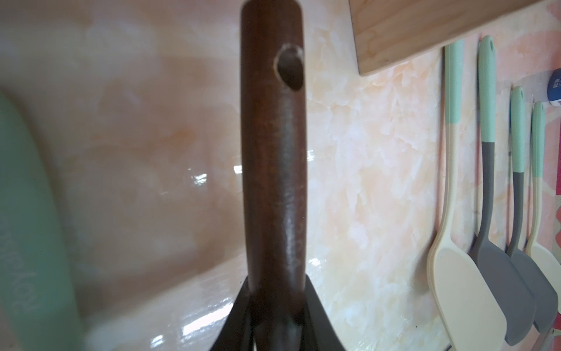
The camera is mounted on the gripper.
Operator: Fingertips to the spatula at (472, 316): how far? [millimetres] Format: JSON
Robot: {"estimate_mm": 217}
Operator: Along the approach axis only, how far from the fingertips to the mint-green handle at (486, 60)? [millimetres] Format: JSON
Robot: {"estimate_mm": 183}
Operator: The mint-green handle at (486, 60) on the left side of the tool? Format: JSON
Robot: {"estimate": false}
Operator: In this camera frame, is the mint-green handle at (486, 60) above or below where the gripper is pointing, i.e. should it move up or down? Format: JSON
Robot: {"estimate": "up"}
